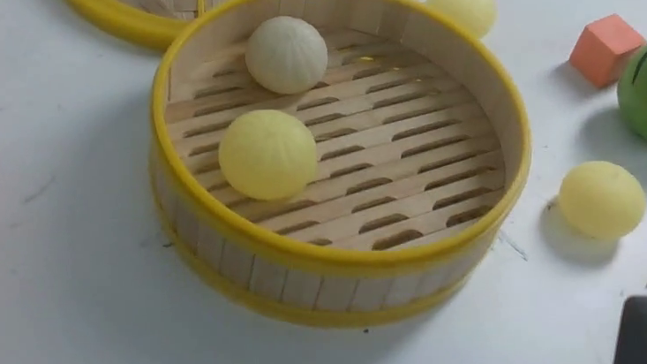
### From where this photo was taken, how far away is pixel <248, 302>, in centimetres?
Estimated at 43.7 centimetres.

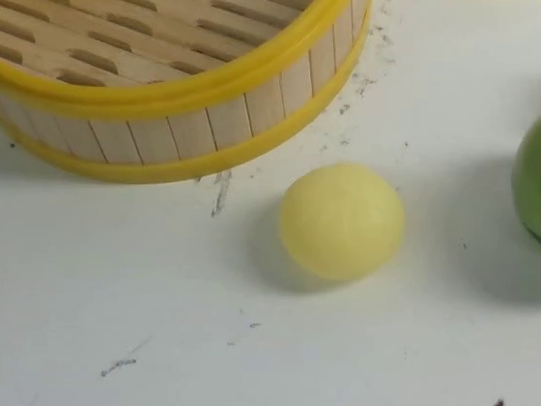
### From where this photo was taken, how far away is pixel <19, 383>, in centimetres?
Estimated at 38.1 centimetres.

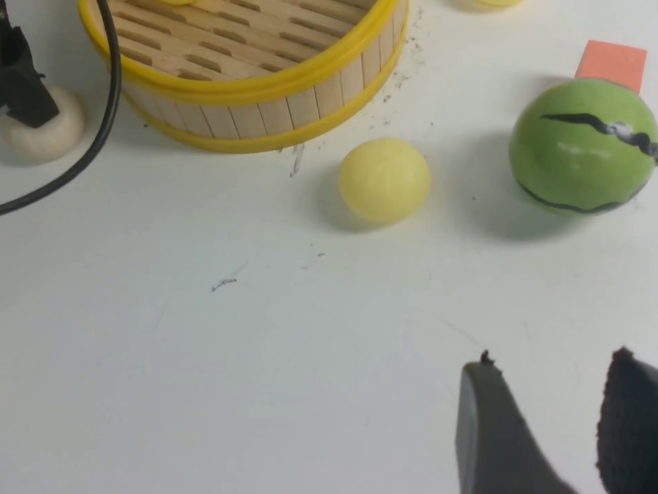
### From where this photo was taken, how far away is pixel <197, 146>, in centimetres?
Estimated at 42.2 centimetres.

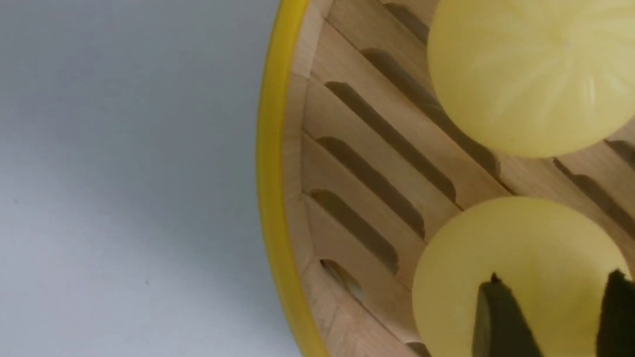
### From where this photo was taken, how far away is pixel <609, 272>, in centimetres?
Estimated at 11.4 centimetres.

